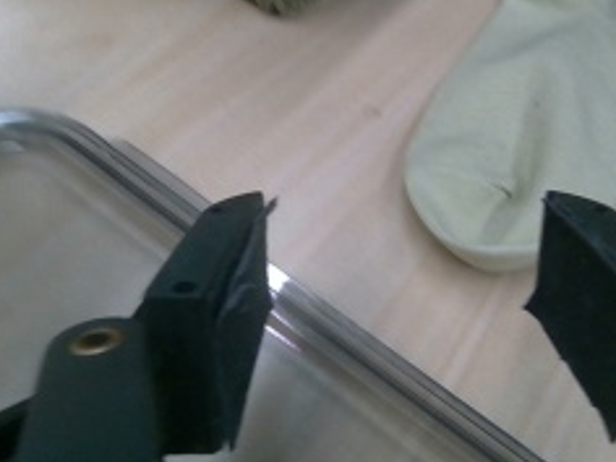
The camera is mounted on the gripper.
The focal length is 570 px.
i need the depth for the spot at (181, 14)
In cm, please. From the viewpoint of this photo, the spot at (181, 14) is 21 centimeters away.
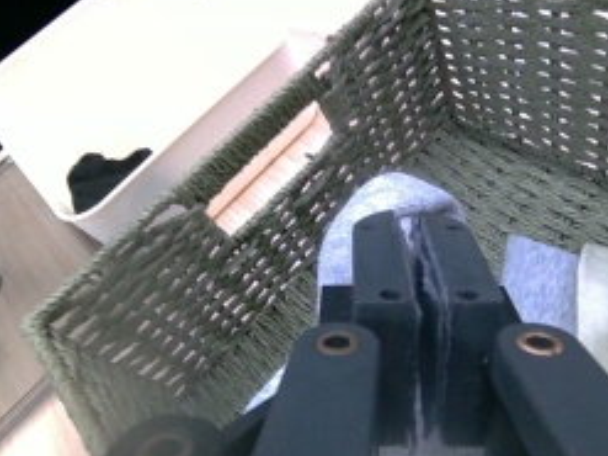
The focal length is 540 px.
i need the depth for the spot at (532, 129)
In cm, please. From the viewpoint of this photo, the spot at (532, 129) is 30 centimeters away.
